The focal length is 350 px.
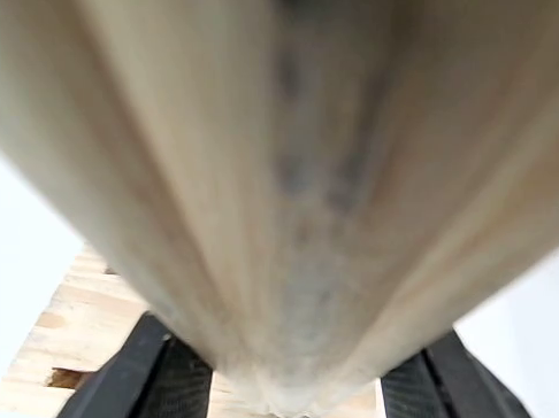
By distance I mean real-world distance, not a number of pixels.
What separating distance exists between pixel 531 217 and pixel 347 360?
4.1 cm

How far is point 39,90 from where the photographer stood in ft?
0.14

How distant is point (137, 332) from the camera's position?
68mm

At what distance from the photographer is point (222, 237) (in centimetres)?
5.4

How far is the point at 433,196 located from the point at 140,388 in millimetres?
56

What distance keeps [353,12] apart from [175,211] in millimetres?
34

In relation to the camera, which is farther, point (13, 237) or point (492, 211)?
point (13, 237)

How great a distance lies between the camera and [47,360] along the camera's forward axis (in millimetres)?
167

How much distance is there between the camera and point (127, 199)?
5.2 cm

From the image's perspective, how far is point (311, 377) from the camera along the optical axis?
0.232 ft

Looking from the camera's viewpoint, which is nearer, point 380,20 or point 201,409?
point 380,20

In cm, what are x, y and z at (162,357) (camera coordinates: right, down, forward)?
(-2.2, 2.8, 6.2)

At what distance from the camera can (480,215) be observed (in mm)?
50

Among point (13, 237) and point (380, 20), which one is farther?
point (13, 237)

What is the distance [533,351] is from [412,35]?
26.1 cm

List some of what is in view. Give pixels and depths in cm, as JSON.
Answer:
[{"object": "held leg", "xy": [289, 167], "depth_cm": 4.6}]

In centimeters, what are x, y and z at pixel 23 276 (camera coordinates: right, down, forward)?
(-21.2, 5.6, 29.0)

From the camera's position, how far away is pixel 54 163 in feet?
0.15
